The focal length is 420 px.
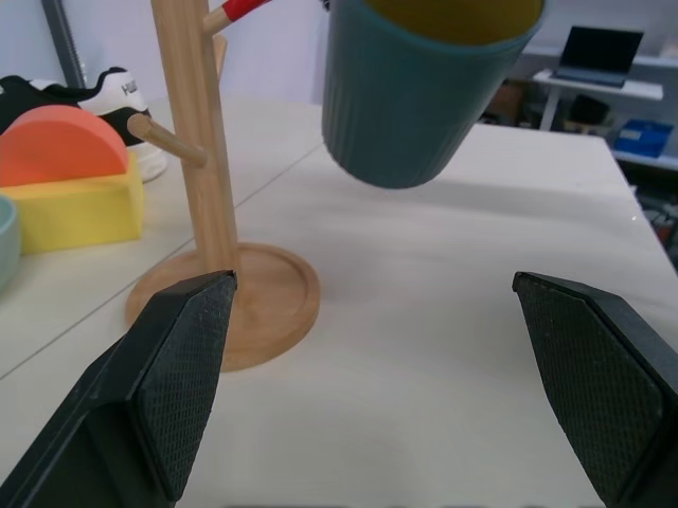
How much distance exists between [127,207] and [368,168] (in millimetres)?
244

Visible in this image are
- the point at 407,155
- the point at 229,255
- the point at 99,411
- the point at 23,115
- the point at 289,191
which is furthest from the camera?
the point at 289,191

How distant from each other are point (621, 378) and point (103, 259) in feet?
1.20

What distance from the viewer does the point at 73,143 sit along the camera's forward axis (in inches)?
13.86

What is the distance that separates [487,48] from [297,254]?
0.23 meters

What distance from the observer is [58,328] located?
10.76 inches

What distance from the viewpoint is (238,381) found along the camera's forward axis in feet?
0.78

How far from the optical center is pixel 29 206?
0.33 m

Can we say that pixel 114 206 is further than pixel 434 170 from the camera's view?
Yes

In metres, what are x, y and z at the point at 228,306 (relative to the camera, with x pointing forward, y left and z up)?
(0.097, 0.026, -0.012)

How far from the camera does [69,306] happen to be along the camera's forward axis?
0.29m

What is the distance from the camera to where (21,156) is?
0.34 metres

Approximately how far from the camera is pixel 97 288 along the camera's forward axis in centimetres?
30.9

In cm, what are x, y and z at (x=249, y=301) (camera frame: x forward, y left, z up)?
(27.9, 6.0, -3.0)

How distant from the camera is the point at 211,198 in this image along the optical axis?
0.24m

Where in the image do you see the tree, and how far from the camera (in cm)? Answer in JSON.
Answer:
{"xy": [196, 159], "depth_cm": 22.2}

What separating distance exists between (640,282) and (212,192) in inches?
13.43

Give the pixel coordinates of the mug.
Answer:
[424, 95]

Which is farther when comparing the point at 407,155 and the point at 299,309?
the point at 299,309
